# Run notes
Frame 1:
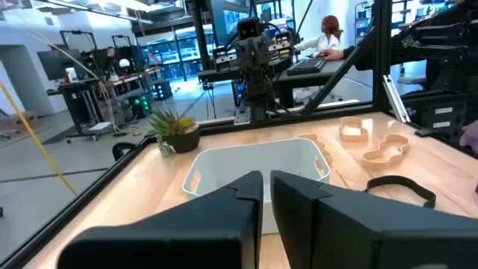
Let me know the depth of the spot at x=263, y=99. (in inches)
In this image, the depth of the spot at x=263, y=99 is roughly 28.8 in.
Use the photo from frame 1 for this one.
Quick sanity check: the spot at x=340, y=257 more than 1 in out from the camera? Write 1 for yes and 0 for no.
1
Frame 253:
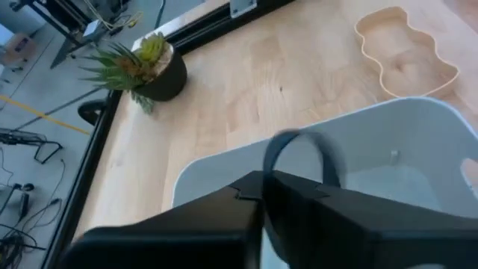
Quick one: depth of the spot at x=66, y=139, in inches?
The spot at x=66, y=139 appears at a camera distance of 100.3 in.
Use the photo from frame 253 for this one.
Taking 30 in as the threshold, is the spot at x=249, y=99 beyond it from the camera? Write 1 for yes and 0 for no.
0
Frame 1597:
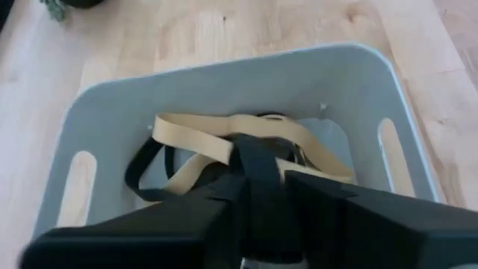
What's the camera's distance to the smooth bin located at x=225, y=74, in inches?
In this image, the depth of the smooth bin located at x=225, y=74 is roughly 5.9 in.
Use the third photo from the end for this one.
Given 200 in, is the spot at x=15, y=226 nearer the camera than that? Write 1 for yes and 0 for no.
1
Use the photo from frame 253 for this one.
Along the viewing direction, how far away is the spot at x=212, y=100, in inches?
The camera sees the spot at x=212, y=100 at a depth of 14.4 in.
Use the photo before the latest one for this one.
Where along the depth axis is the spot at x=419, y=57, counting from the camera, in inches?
From the lens, the spot at x=419, y=57 is about 9.8 in away.
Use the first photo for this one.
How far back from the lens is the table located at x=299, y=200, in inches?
The camera is separated from the table located at x=299, y=200 by 2.8 in.
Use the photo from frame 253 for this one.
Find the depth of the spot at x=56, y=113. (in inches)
Along the camera's viewing axis, the spot at x=56, y=113 is 119.3 in out.
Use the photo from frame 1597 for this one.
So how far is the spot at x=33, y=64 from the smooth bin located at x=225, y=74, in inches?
The distance from the spot at x=33, y=64 to the smooth bin located at x=225, y=74 is 12.1 in.
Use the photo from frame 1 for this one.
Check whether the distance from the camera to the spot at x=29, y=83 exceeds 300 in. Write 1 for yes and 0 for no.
0
